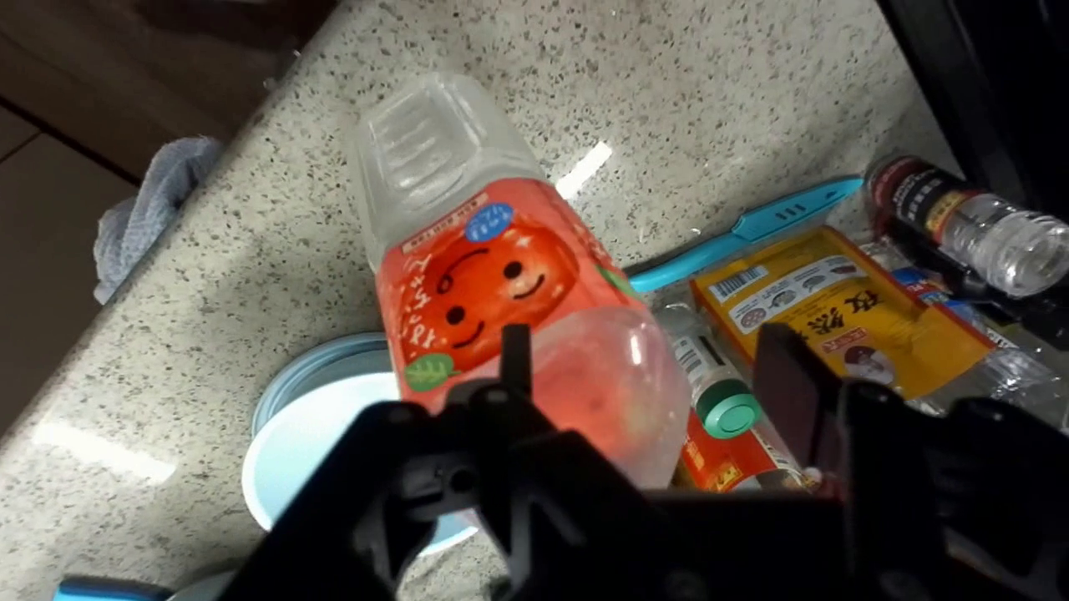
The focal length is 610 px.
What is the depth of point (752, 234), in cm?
46.8
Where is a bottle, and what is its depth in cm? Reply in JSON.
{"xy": [1007, 240], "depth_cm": 37.3}
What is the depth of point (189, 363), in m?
0.43
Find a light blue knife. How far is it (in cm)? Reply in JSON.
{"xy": [770, 219], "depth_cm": 46.7}
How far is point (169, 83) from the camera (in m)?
1.08
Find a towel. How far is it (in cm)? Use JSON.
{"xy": [135, 219], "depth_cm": 45.4}
